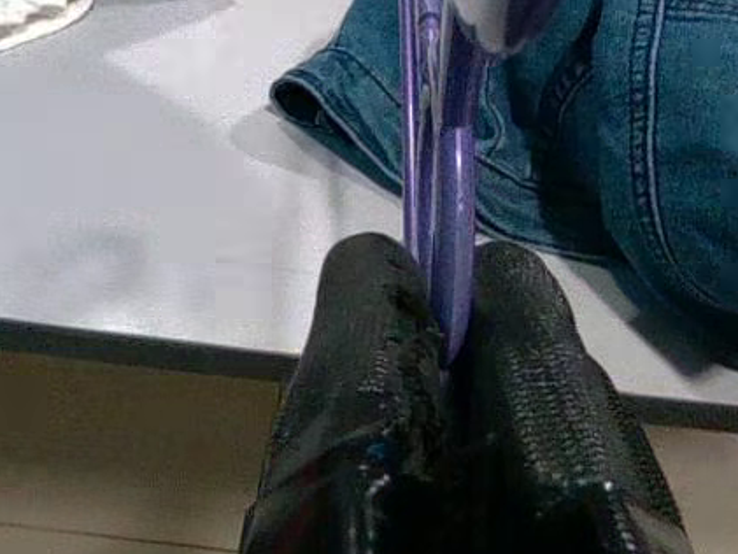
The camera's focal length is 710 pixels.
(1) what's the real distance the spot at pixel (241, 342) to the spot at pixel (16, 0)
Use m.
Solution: Straight line: 0.259 m.
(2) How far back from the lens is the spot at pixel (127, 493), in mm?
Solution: The camera is 866 mm from the spot at pixel (127, 493).
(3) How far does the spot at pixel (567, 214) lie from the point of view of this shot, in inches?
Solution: Around 11.4 in.
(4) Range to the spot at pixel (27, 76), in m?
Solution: Maybe 0.325 m.
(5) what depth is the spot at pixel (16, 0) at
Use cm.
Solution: 36.8 cm.
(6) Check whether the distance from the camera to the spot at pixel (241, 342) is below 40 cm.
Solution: yes
